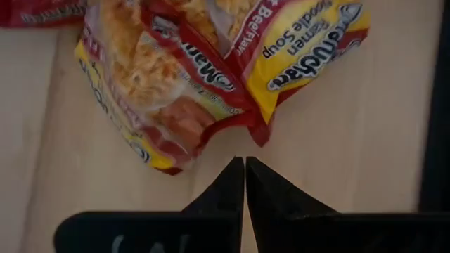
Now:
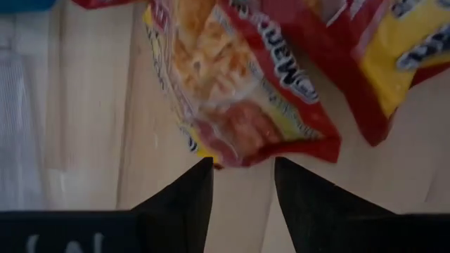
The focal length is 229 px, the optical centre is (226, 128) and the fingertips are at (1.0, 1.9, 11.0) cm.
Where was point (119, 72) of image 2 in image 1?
[38, 95]
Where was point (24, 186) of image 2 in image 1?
out of view
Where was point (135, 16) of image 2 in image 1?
[58, 47]
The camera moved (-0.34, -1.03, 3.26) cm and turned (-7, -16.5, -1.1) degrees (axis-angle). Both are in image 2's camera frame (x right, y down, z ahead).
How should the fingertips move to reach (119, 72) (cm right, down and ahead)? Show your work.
In image 1: (38, 95)
Lens distortion: small, but there's too little parallax to triangulate reliably
Depth by eye ≈ 19.3 cm
Right of the camera ≈ -9.2 cm
Down from the camera ≈ -4.8 cm
Offset = (right, down, depth) - fingertips = (-9.2, -4.8, 19.3) - (1.0, 1.9, 11.0) = (-10.2, -6.7, 8.3) cm
Between the fingers? no
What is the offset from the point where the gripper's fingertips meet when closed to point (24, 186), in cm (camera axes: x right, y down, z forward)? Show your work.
In image 1: out of view, so can't triangulate
Depth by eye ≈ 23.0 cm
Right of the camera ≈ -20.7 cm
Down from the camera ≈ 5.9 cm
Offset = (right, down, depth) - fingertips = (-20.7, 5.9, 23.0) - (1.0, 1.9, 11.0) = (-21.7, 4.0, 12.0) cm
Between the fingers? no
